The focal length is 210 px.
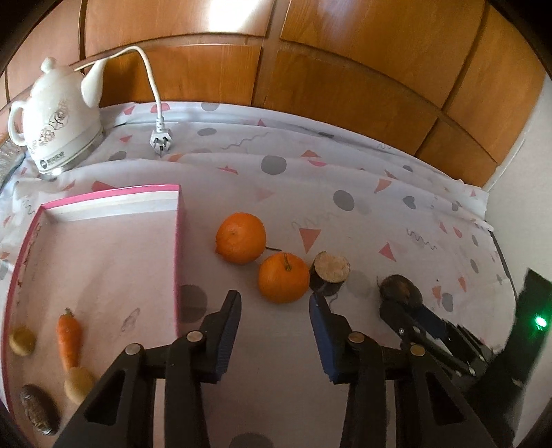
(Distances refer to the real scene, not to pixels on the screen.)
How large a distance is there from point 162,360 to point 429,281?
29.0 centimetres

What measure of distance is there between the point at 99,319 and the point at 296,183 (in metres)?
0.251

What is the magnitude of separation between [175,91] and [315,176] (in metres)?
0.298

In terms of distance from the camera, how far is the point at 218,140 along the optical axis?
0.277m

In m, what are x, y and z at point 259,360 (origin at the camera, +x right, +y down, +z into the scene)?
(-0.010, 0.086, 0.133)

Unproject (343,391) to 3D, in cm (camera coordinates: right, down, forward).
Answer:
(5.5, 11.8, 12.8)

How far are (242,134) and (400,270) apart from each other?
11.51 inches

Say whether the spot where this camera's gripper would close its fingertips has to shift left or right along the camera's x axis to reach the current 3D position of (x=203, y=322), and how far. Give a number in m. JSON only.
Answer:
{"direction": "left", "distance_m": 0.031}

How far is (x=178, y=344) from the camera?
0.069 meters

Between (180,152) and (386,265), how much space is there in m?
0.294

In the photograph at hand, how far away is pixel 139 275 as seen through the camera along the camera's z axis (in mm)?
144

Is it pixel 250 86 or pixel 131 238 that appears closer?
pixel 131 238

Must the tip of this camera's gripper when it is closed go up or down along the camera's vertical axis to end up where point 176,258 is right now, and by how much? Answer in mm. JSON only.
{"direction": "up", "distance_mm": 22}

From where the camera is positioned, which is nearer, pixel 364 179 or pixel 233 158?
pixel 233 158

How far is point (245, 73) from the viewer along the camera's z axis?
0.275m

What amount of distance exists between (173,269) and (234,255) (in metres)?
0.050

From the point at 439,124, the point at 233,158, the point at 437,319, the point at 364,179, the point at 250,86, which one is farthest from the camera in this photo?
the point at 439,124

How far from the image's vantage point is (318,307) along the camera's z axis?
0.101 metres

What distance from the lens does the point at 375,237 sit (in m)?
0.239

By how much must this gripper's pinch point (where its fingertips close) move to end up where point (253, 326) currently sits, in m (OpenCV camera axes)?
(-0.015, 0.029, 0.017)

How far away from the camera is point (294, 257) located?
0.510 ft

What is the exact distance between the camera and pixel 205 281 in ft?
0.516

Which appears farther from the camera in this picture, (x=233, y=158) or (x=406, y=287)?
(x=233, y=158)

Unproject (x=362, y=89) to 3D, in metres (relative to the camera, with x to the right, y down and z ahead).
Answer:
(0.163, -0.278, 0.293)

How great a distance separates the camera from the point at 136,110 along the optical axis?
0.855ft

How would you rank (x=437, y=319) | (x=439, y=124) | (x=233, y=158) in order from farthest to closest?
1. (x=439, y=124)
2. (x=233, y=158)
3. (x=437, y=319)

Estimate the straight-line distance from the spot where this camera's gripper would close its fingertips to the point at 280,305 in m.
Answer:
0.036
